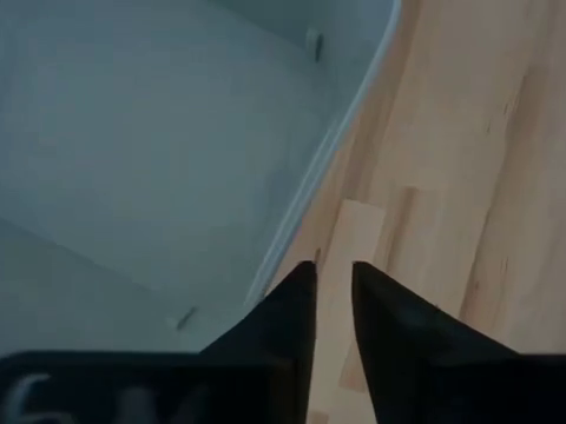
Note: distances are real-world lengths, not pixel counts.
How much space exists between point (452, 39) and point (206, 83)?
22.8 cm

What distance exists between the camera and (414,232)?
0.349m

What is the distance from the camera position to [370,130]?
347mm

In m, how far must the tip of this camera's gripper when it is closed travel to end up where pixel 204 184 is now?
0.193

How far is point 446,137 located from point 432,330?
31.8cm

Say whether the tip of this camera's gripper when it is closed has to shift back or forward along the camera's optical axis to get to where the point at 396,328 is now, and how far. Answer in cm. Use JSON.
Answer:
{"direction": "back", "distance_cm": 3.9}

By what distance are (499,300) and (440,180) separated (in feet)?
0.420

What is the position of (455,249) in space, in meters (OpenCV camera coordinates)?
(0.162, 0.035, 0.348)

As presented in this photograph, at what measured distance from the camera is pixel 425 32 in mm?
341

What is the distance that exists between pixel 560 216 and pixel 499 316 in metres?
0.111

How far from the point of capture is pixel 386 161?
0.347 meters

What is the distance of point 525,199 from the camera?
343 mm

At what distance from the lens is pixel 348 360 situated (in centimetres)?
35.7

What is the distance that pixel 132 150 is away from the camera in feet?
0.926

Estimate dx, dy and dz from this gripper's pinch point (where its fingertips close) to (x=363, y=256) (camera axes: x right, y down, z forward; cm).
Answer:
(5.9, 2.1, 24.4)

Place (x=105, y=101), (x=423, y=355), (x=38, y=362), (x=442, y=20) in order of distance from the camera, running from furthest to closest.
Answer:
(x=442, y=20) > (x=105, y=101) > (x=423, y=355) > (x=38, y=362)

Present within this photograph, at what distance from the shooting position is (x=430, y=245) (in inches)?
13.73

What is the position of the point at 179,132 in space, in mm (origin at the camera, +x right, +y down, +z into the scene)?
(-74, -57, 280)

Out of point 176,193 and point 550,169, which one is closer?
point 176,193

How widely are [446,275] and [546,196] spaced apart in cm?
11.9

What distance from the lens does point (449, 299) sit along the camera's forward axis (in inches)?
13.79

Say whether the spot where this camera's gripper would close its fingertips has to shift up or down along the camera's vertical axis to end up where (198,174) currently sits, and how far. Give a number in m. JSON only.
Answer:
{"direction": "up", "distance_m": 0.047}

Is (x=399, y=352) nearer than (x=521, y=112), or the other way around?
(x=399, y=352)

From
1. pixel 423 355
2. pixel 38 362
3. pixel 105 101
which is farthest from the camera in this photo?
pixel 105 101

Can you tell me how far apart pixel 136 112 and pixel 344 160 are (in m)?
0.178

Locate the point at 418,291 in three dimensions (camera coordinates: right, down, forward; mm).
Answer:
(127, 75, 351)

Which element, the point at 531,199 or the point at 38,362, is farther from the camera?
the point at 531,199
